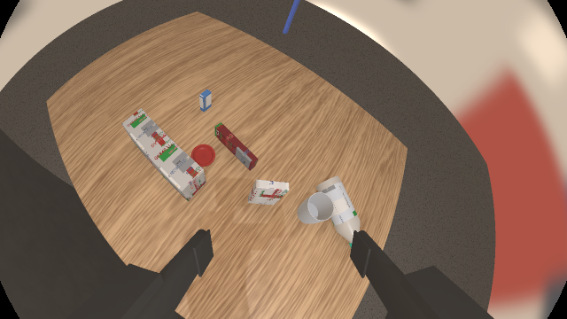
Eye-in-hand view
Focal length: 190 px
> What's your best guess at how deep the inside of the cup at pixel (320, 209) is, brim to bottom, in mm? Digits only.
60
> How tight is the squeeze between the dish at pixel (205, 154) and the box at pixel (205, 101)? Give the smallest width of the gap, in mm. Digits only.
98
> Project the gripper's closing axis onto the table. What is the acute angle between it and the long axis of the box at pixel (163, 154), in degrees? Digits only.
34
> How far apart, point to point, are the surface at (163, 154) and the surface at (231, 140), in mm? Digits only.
143
